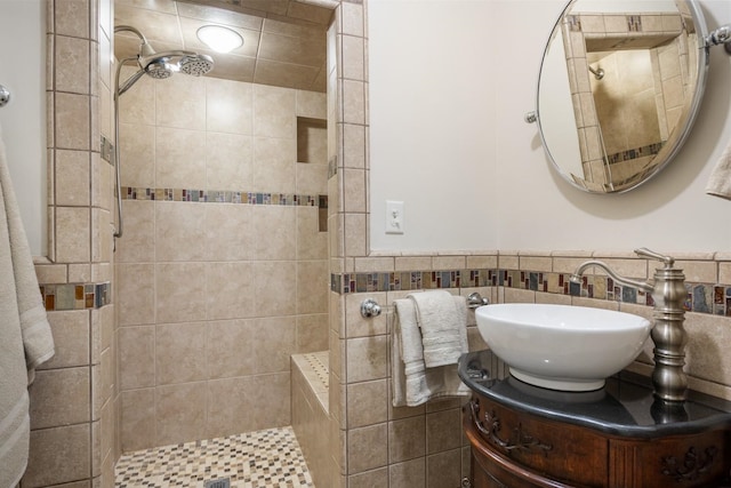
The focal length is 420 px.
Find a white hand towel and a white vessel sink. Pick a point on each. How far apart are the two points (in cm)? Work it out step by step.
White hand towel: pixel (414, 365), depth ~ 135.0 cm
White vessel sink: pixel (562, 342), depth ~ 95.3 cm
Gap in the image plane ~ 33.3 cm
Depth gap = 135.0 - 95.3 = 39.7 cm
Distance = sqrt(gap in the image plane**2 + depth gap**2) = sqrt(33.3**2 + 39.7**2) = 51.8 cm
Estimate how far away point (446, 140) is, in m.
1.564
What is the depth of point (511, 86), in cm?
158.0
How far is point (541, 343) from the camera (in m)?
0.980
